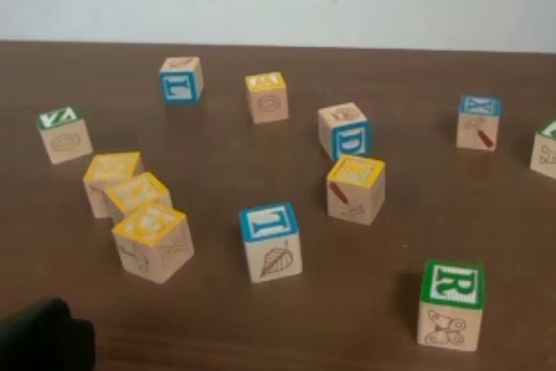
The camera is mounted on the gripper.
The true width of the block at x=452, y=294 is 3.0 centimeters.
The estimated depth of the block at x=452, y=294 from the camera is 28.4 centimeters.
